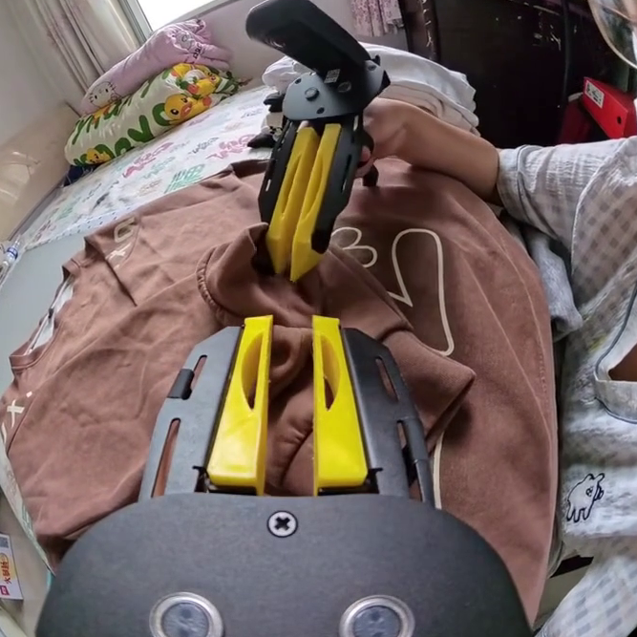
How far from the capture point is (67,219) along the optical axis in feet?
2.60

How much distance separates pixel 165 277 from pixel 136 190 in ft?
1.84

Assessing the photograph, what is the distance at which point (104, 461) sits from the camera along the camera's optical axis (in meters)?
0.21

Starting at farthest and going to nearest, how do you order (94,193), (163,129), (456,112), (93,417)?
(163,129) > (94,193) > (456,112) > (93,417)

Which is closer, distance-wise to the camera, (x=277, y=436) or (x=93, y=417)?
(x=277, y=436)

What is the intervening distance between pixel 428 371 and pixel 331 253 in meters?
0.14

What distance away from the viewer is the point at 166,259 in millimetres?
357

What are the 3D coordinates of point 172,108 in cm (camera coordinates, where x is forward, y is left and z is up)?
(98.5, 72.3, 109.0)

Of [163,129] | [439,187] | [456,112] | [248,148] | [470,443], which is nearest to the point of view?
[470,443]

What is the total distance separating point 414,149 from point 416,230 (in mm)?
123

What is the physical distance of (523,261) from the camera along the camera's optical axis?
0.962 ft

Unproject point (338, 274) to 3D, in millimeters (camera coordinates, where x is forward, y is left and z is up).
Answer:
(252, -19, 41)

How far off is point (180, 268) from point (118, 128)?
1.56m

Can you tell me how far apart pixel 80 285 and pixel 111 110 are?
1597 mm

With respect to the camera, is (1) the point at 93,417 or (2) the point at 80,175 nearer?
(1) the point at 93,417

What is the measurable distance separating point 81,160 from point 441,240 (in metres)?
2.18

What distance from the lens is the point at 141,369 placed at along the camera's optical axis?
0.865 ft

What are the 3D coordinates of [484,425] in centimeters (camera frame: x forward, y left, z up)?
(17.5, -12.8, -8.1)

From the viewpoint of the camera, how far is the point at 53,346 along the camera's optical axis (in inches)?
12.99

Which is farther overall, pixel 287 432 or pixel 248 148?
pixel 248 148

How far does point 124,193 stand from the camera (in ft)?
2.16

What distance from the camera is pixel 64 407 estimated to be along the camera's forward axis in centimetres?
25.3

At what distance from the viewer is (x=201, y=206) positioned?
419 mm
